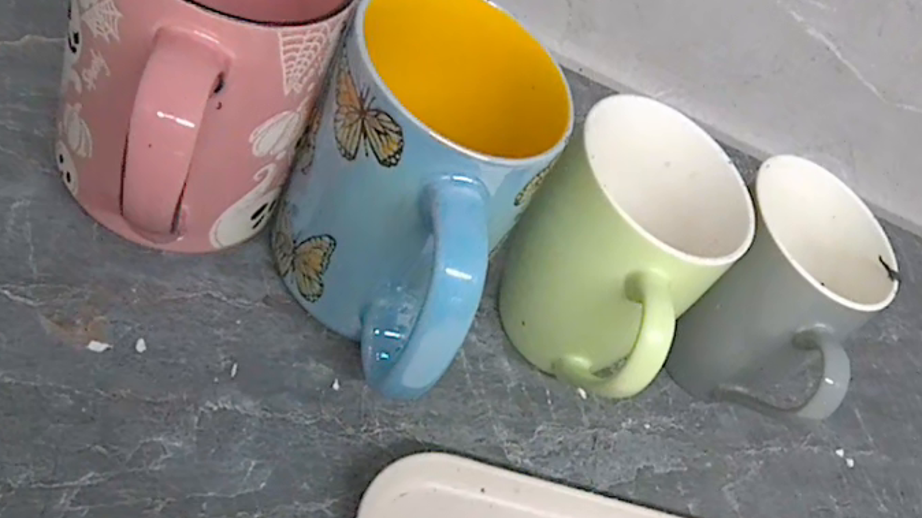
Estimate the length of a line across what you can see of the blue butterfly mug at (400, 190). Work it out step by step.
True size: about 13.2 cm
Opposite edges: (331, 327), (495, 7)
Size in pixels = sqrt((495 - 331)^2 + (327 - 7)^2) = 360 px
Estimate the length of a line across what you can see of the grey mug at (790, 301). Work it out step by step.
True size: about 10.8 cm
Opposite edges: (741, 401), (848, 187)
Size in pixels = sqrt((848 - 741)^2 + (401 - 187)^2) = 239 px
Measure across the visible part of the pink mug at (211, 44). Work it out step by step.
True size: about 8.2 cm
Opposite edges: (68, 24), (327, 61)
Size in pixels = sqrt((327 - 68)^2 + (61 - 24)^2) = 262 px
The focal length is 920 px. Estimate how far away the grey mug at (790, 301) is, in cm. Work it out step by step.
Depth = focal length * true size / size in pixels = 920 * 10.8 / 239 = 41.6 cm
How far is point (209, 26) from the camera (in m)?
0.28
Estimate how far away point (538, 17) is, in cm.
58.3
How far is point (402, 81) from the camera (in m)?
0.36
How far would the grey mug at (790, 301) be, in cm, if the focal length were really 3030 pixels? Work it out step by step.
Depth = focal length * true size / size in pixels = 3030 * 10.8 / 239 = 136.9 cm
